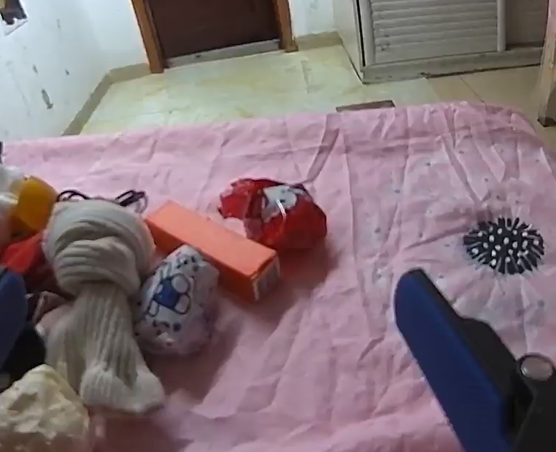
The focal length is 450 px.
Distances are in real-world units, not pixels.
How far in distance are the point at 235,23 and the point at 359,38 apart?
92.7 centimetres

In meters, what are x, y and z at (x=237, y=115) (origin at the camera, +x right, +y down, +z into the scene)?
(-0.183, -0.506, 2.019)

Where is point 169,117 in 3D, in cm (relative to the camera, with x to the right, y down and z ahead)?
(-52.6, -52.8, 210.4)

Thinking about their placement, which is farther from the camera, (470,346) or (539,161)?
(539,161)

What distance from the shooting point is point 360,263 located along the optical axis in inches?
10.31

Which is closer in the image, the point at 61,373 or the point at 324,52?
the point at 61,373

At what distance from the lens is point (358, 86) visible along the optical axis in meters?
2.079

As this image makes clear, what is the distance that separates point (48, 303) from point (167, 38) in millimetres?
2623

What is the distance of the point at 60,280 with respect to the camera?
21.0 cm

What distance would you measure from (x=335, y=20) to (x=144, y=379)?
2605 mm

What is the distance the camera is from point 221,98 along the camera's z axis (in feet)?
7.147

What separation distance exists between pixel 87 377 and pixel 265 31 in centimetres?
266.2

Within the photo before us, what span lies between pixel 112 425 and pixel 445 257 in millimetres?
201

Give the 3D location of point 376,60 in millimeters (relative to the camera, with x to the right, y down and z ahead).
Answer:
(486, -764, 2009)

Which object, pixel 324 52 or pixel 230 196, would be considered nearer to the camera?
pixel 230 196

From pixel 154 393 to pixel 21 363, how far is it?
0.082 metres

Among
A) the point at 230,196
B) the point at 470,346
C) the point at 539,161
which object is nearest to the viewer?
the point at 470,346

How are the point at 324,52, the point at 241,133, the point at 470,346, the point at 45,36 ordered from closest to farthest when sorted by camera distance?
the point at 470,346 → the point at 241,133 → the point at 45,36 → the point at 324,52

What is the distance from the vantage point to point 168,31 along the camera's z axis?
97.67 inches

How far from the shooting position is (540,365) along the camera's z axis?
7.6 centimetres

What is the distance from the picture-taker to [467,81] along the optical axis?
6.411 feet

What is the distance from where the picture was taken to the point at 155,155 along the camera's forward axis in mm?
379

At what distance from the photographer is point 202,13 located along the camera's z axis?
243.8 cm
